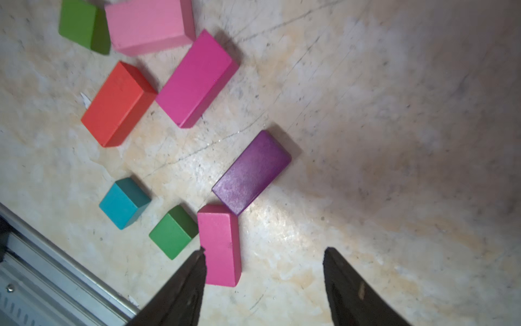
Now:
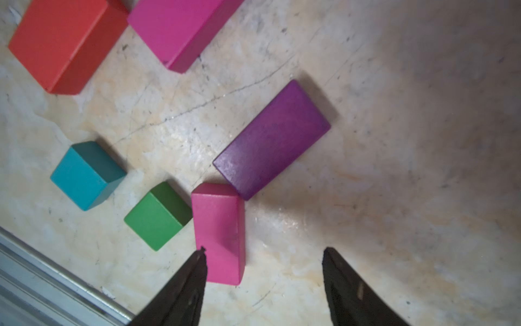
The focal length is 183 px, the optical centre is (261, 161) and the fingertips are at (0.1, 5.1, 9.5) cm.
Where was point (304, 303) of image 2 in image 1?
[293, 305]
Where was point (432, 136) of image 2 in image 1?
[371, 161]
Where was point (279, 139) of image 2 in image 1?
[256, 170]
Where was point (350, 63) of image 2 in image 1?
[304, 114]
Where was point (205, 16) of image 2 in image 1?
[203, 94]
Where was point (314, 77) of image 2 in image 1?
[280, 125]
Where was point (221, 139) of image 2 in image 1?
[218, 171]
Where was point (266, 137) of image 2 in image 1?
[247, 169]
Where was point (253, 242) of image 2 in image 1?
[247, 252]
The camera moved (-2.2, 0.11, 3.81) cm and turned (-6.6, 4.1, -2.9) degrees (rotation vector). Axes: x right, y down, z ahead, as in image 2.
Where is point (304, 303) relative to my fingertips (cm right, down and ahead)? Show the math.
Same point in image 1: (293, 305)
Lens distortion: small
With the camera's turn undone = (293, 305) rotated by (6.6, -4.1, 2.9) degrees = (272, 274)
Disparity in x = 272 − 304 = -32 px
Pixels from centre = 272 − 261 = 11 px
Depth = (focal length × move right − pixels from centre × move ahead) / disparity = (183 × (-2.2) − 11 × 3.81) / (-32) = (-402.6 − 41.91) / (-32) = -444.51 / (-32) = 13.9 cm
Right of the camera ≈ 3.3 cm
Down from the camera ≈ 10.1 cm
From the fingertips = (right, down, depth) − fingertips = (3.3, 10.1, 13.9) − (0.1, 5.1, 9.5) = (3.2, 5.0, 4.4) cm
Is that point where the fingertips would close? no
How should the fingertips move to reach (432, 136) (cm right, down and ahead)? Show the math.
Same point in image 1: (371, 161)
Lens distortion: small
With the camera's turn undone = (371, 161) rotated by (6.6, -4.1, 2.9) degrees = (355, 145)
Disparity in x = 355 − 432 = -77 px
Pixels from centre = 355 − 261 = 94 px
Depth = (focal length × move right − pixels from centre × move ahead) / disparity = (183 × (-2.2) − 94 × 3.81) / (-77) = (-402.6 − 358.14) / (-77) = -760.74 / (-77) = 9.9 cm
Right of the camera ≈ 9.3 cm
Down from the camera ≈ -1.2 cm
From the fingertips = (right, down, depth) − fingertips = (9.3, -1.2, 9.9) − (0.1, 5.1, 9.5) = (9.2, -6.3, 0.4) cm
Is that point where the fingertips would close? no
